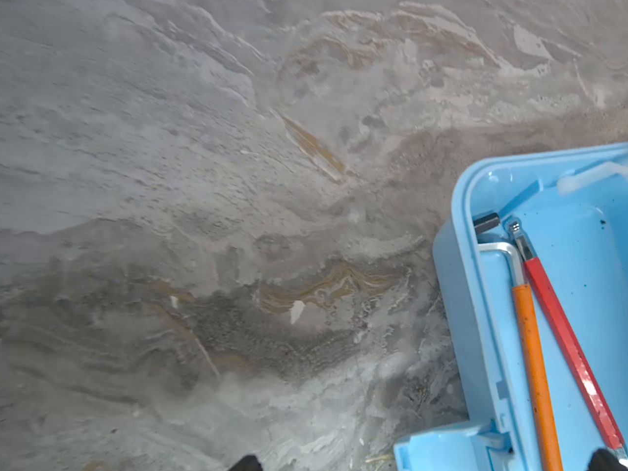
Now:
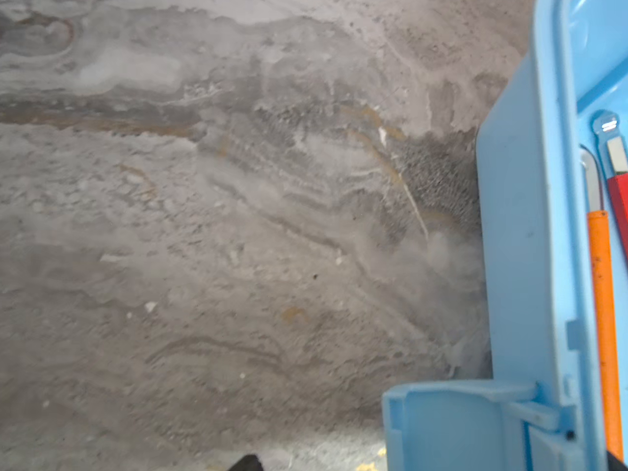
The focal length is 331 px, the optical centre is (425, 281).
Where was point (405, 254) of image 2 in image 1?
[198, 397]
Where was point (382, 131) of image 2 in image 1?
[173, 298]
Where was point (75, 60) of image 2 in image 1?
out of view
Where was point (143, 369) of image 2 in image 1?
out of view
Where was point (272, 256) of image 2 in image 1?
[73, 421]
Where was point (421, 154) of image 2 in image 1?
[209, 310]
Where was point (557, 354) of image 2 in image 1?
moved
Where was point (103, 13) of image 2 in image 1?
out of view
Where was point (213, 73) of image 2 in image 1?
[17, 278]
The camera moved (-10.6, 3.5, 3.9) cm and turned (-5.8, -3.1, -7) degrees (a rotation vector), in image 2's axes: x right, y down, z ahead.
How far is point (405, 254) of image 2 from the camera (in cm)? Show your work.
In image 1: (198, 397)
Lens distortion: small, but non-square pixels can throw off triangulation
Depth by eye ≈ 14.5 cm
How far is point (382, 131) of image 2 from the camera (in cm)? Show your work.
In image 1: (173, 298)
Lens distortion: small, but non-square pixels can throw off triangulation
Depth by eye ≈ 14.5 cm
